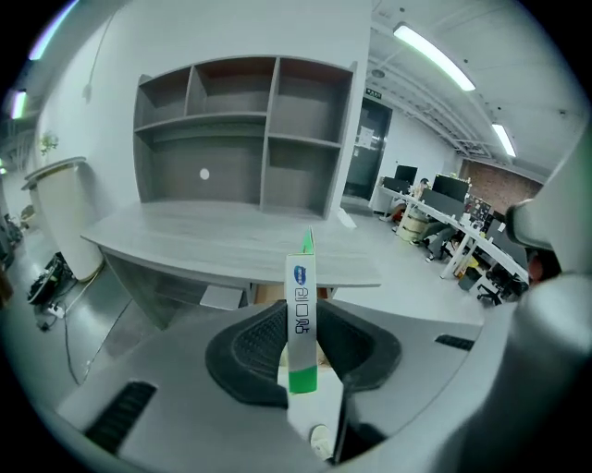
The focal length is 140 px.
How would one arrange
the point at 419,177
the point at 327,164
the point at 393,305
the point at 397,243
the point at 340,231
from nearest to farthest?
the point at 340,231
the point at 327,164
the point at 393,305
the point at 397,243
the point at 419,177

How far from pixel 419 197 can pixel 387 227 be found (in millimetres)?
933

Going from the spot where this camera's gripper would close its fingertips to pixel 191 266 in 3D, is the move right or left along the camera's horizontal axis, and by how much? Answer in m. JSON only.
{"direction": "left", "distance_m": 0.218}

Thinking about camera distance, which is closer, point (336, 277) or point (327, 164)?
point (336, 277)

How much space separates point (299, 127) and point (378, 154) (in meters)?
3.406

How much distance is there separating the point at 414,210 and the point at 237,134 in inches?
114.64

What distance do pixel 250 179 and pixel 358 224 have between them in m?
2.430

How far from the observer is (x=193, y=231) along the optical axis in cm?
34.2

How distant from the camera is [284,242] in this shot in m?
0.364

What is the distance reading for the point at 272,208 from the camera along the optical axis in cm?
57.9

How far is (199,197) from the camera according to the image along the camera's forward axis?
23.02 inches

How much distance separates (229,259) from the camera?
27.7 cm

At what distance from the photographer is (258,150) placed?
1.682ft

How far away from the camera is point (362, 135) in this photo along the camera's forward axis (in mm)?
2649

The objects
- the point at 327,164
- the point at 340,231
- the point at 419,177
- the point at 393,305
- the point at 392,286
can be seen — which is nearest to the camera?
the point at 340,231

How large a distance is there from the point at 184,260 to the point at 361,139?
3746 mm

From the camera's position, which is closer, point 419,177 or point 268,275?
point 268,275

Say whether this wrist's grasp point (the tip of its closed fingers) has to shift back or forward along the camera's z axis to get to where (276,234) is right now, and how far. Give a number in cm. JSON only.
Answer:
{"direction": "forward", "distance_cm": 28.6}

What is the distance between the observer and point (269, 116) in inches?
14.14

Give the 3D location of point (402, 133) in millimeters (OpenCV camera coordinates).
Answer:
(2571, -2438, 2450)

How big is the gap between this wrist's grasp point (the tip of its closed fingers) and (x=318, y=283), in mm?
157

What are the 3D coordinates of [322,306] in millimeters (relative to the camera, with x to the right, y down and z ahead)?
(20, 55, 98)

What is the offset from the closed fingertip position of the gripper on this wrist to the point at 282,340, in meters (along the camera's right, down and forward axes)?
(-0.019, 0.032, -0.014)

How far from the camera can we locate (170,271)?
0.233 metres

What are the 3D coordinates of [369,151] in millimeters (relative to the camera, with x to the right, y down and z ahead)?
(1732, -1951, 2818)

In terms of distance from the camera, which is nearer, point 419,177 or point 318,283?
point 318,283

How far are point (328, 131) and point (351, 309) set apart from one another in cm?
61.7
